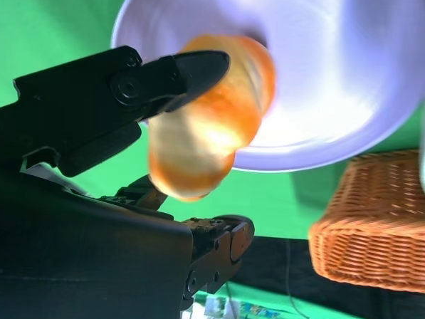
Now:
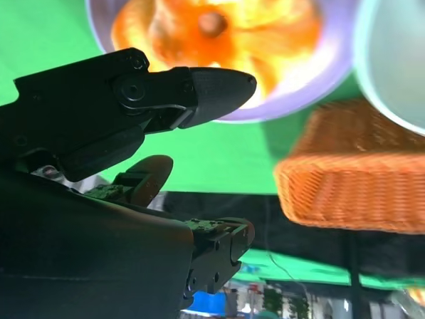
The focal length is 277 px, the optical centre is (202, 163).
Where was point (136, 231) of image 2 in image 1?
on the gripper
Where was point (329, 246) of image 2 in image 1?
[358, 295]
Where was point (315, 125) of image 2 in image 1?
[353, 179]
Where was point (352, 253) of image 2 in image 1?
[384, 305]
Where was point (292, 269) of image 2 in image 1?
[316, 318]
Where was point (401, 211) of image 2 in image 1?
out of view
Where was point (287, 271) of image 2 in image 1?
out of view
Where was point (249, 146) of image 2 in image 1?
[276, 193]
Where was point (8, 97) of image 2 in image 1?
hidden
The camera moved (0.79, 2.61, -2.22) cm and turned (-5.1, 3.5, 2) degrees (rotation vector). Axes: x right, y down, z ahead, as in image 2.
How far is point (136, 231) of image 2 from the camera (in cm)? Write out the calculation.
In image 1: it moves with the camera, so can't triangulate
Estimated depth ≈ 6.7 cm
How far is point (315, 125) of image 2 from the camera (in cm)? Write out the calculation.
In image 1: (353, 179)
Lens distortion: small
Without the rotation = (353, 179) rotated by (5.1, -3.5, -2) degrees = (332, 149)
Shift in y = 149 − 125 = 24 px
Pixels from centre = 149 − 163 = -14 px
Depth = (focal length × move down − pixels from centre × move ahead) / shift = (277 × 2.61 − (-14) × (-2.22)) / 24 = (722.97 − 31.08) / 24 = 691.89 / 24 = 28.8 cm
